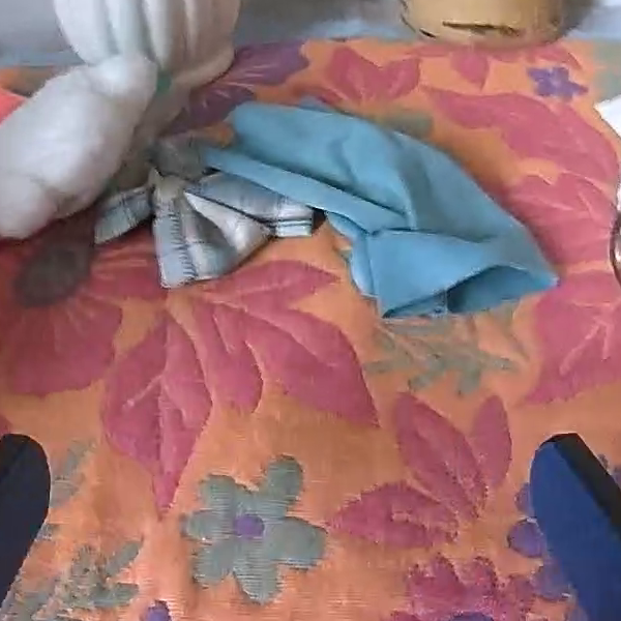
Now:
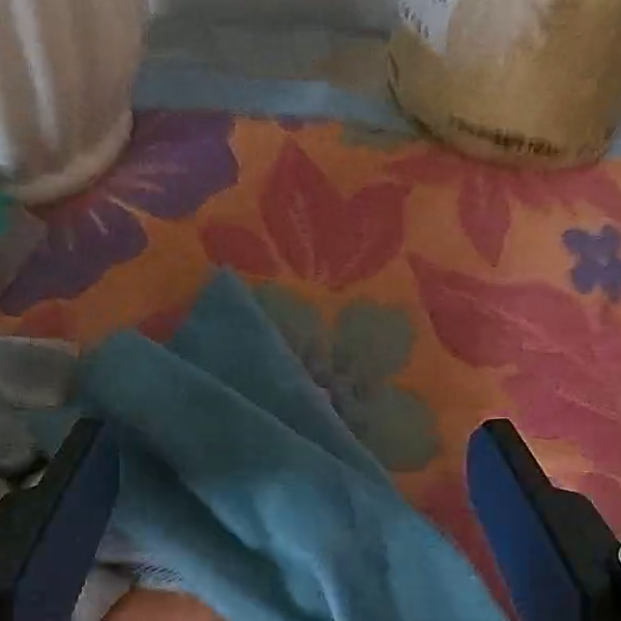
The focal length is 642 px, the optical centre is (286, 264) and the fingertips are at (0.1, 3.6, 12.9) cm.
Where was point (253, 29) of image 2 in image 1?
[308, 2]
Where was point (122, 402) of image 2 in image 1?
[254, 130]
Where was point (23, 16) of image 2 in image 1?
out of view
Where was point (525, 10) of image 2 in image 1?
out of view
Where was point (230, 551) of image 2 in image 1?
[330, 187]
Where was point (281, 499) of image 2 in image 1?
[358, 142]
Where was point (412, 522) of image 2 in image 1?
[442, 157]
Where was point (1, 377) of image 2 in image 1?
[176, 147]
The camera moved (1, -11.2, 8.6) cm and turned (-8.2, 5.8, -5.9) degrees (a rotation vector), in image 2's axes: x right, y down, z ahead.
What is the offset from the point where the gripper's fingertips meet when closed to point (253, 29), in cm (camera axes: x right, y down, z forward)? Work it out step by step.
Same point in image 1: (308, 2)
Lens distortion: too large to triangulate
Estimated depth ≈ 26.3 cm
Right of the camera ≈ -1.5 cm
Down from the camera ≈ -10.1 cm
From the fingertips = (right, down, depth) - fingertips = (-1.5, -10.1, 26.3) - (0.1, 3.6, 12.9) = (-1.6, -13.7, 13.4) cm
Between the fingers? no
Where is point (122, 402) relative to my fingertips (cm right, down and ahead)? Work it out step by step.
Same point in image 1: (254, 130)
Lens distortion: small
Corrected for the turn = (254, 130) rotated by (8.2, -5.8, 5.9) degrees = (205, 23)
Shift in y = 23 - 402 = -379 px
Pixels from centre = 23 - 264 = -241 px
Depth = (focal length · move down - pixels from centre · move ahead) / shift = (642 · (-11.2) - (-241) · 8.6) / (-379) = (-7190.4 - (-2072.6)) / (-379) = -5117.8 / (-379) = 13.5 cm
Right of the camera ≈ -3.6 cm
Down from the camera ≈ 3.0 cm
From the fingertips = (right, down, depth) - fingertips = (-3.6, 3.0, 13.5) - (0.1, 3.6, 12.9) = (-3.7, -0.6, 0.6) cm
Between the fingers? maybe
